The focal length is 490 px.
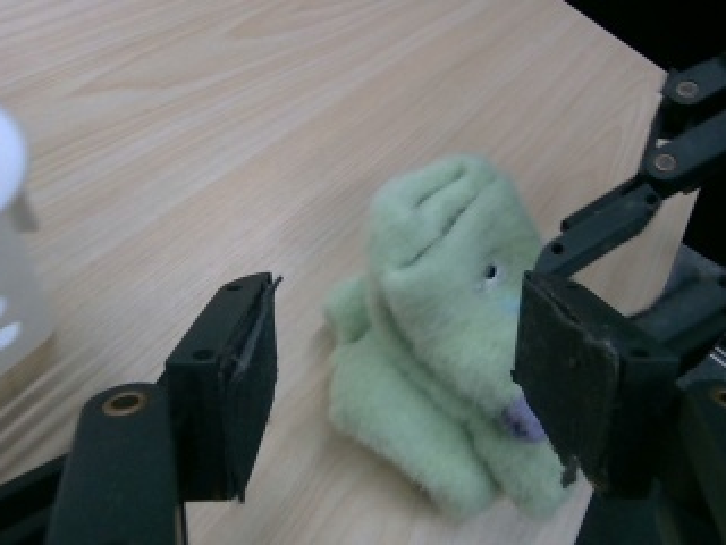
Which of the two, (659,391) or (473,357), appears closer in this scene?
(659,391)

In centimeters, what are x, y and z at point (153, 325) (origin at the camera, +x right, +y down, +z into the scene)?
(-7.0, 1.8, 16.5)

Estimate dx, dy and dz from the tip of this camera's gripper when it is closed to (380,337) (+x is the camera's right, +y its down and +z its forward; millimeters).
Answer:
(-4, 12, 39)

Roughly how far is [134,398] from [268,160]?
165 millimetres

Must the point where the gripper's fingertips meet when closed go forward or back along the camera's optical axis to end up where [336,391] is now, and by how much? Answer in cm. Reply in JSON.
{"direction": "forward", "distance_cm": 3.4}

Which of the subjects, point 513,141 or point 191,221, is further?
point 513,141

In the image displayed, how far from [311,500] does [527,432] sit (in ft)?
0.23

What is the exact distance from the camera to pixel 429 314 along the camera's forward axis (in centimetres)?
13.8

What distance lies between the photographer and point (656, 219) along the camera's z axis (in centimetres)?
28.1

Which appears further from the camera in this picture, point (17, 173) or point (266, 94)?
point (266, 94)

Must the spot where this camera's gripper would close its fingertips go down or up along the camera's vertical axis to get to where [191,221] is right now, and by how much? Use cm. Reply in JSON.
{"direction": "up", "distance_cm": 2.7}

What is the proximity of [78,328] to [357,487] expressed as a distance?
103mm

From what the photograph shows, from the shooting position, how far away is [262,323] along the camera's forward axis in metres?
0.09

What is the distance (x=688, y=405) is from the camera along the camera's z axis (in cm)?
6.4

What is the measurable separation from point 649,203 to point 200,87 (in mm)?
192

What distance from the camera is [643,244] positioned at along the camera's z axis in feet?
0.87

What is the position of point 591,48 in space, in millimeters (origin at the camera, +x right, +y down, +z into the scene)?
(172, -168, 369)

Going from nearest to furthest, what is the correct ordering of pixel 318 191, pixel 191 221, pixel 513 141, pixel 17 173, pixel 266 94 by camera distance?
pixel 17 173 → pixel 191 221 → pixel 318 191 → pixel 266 94 → pixel 513 141

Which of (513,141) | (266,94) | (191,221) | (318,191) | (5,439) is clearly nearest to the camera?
(5,439)

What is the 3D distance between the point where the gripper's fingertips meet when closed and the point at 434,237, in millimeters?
36

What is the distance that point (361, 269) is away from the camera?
0.666ft

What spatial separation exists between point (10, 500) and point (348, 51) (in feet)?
0.88

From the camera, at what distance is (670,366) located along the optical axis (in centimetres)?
6.6

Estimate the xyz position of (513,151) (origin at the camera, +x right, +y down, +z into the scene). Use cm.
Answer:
(8.4, -6.8, 27.5)

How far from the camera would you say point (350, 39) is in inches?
11.19

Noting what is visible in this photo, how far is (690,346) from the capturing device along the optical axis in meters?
0.12

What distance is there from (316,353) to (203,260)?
5.5 cm
